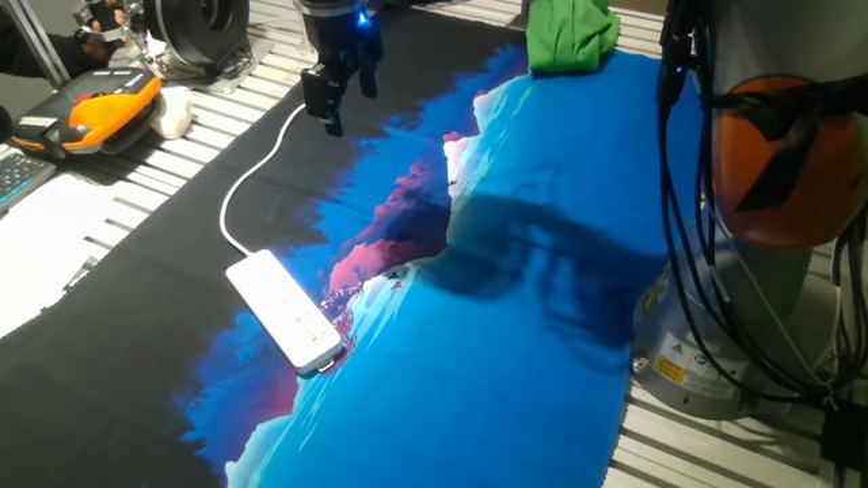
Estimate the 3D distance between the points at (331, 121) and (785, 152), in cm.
50.8
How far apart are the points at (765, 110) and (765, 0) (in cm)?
7.9
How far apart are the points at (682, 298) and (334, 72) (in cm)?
47.9
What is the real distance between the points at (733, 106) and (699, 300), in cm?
25.4
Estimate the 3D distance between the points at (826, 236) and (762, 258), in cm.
5.0
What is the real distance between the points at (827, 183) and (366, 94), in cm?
57.4
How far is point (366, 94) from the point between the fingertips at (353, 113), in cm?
4.2
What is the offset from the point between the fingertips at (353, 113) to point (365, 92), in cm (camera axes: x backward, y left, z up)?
-2.3, -1.4, 3.3
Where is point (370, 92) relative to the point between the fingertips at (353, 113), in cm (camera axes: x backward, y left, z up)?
-1.8, -2.2, 3.2
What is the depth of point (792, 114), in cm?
46.2
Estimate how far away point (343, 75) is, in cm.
75.4
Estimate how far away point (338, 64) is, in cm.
74.6
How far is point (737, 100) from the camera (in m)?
0.486
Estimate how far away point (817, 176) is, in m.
0.468
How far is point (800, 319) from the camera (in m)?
0.652
